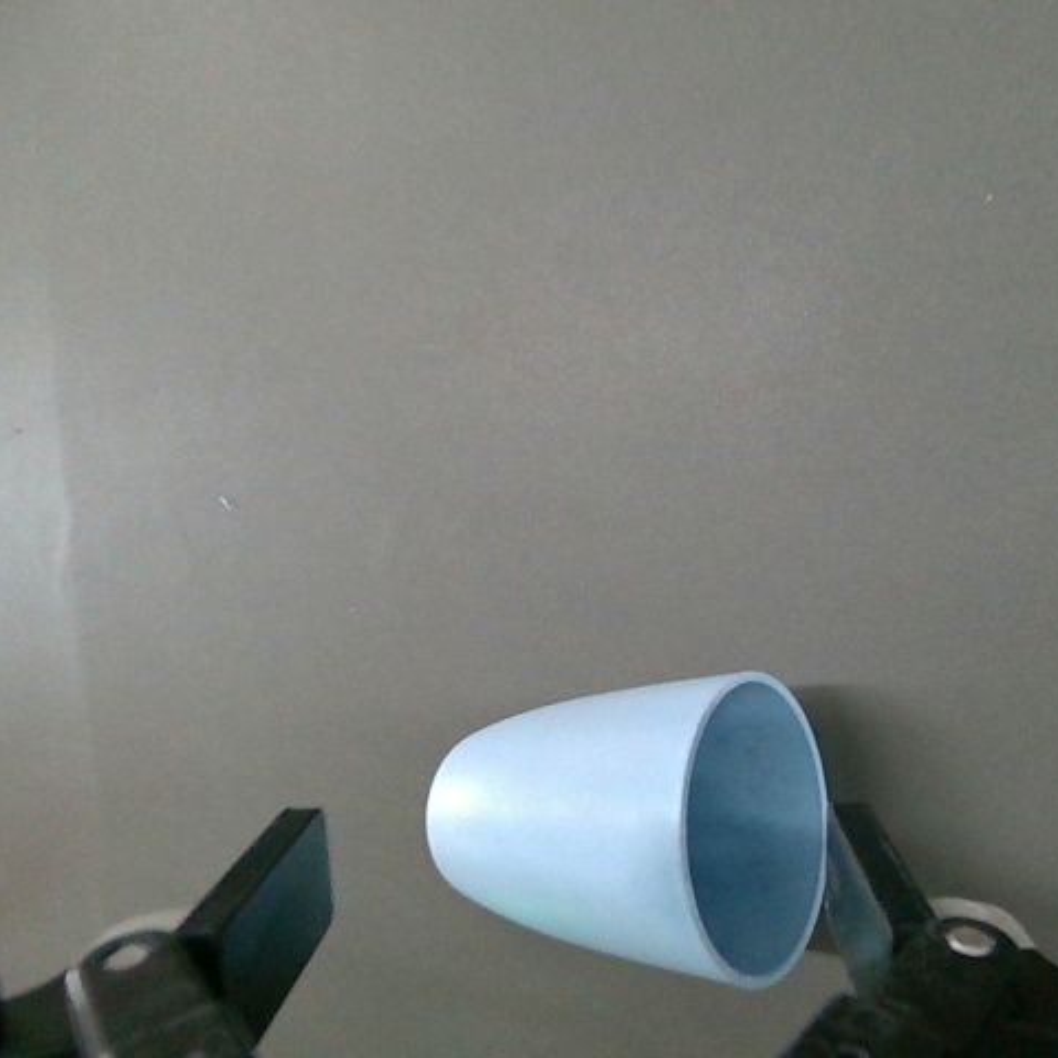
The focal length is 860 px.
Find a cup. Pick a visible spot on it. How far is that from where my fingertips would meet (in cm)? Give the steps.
Where the fingertips would meet: at (581, 861), depth: about 16.4 cm
Cup: at (640, 825), depth: about 19.8 cm
Forward = object depth - fingertip depth = 19.8 - 16.4 = 3.4 cm
Right of the fingertips: about 1.2 cm
Down from the fingertips: about 0.4 cm
Distance = sqrt(forward^2 + right^2 + down^2) = sqrt(3.4^2 + 1.2^2 + 0.4^2) = 3.6 cm
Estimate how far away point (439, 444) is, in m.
0.331
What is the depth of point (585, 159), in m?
0.292
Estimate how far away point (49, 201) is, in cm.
45.9
